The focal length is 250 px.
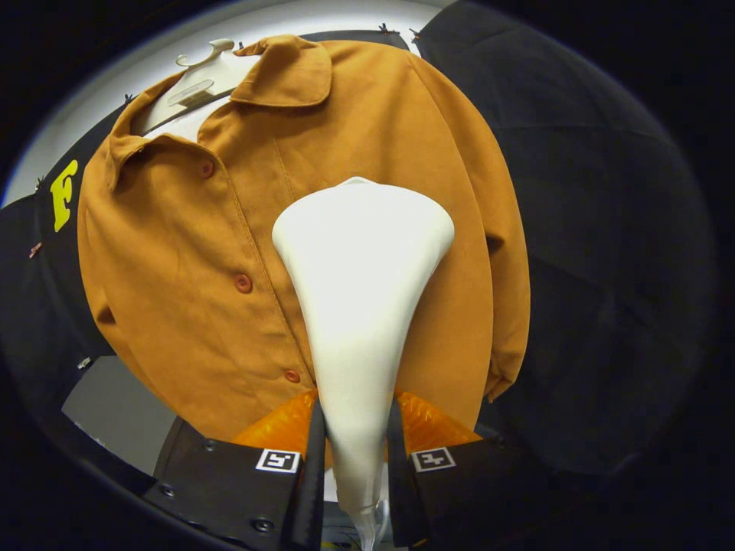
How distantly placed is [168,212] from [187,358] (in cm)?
16.2

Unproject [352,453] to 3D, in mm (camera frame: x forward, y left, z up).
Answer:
(98, 7, -105)

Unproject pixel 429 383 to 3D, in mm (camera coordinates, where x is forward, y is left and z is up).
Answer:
(209, -59, -114)

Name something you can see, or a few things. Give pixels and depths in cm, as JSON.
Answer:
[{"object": "hanging brown button-up shirt", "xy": [191, 260], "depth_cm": 16.7}, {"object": "white garment steamer", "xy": [360, 291], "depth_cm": 11.5}]

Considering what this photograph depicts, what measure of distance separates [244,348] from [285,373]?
0.144 feet

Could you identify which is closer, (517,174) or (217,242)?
(217,242)

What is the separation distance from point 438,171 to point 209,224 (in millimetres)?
174

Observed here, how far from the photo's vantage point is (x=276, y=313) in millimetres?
181

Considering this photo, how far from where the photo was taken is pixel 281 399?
20.7cm

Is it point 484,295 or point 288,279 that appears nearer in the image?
point 288,279

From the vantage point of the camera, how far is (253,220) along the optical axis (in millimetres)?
161

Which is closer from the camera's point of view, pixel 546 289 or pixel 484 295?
pixel 484 295

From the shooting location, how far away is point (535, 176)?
44.5cm

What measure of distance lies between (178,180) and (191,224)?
0.147 ft

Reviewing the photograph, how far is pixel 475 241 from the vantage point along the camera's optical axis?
18.1 centimetres

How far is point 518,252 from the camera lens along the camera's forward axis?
0.20 metres

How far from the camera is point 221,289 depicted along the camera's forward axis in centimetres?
17.6

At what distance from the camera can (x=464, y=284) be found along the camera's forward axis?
0.624 feet
